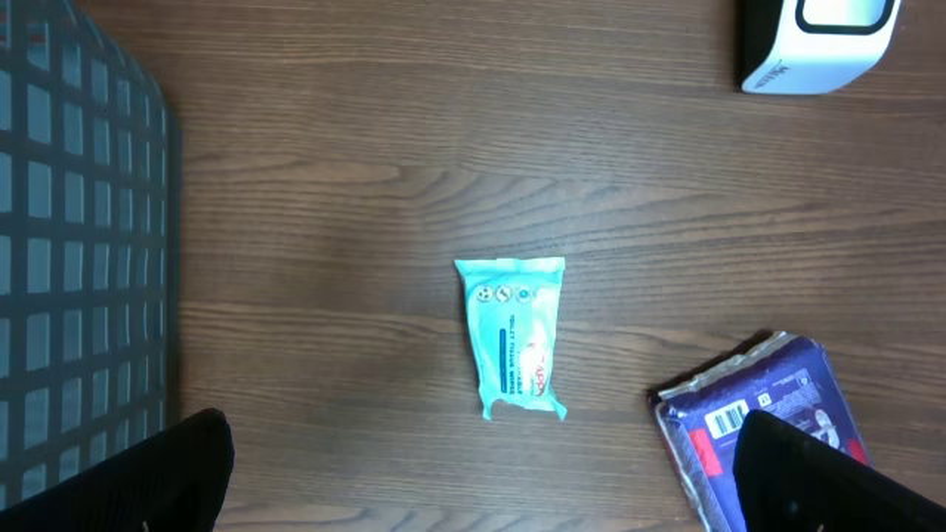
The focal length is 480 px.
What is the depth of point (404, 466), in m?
0.398
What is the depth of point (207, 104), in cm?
39.6
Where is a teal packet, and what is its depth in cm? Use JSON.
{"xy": [510, 285], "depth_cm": 37.8}
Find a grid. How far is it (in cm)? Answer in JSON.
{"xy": [83, 116], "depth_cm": 26.0}
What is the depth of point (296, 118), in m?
0.399
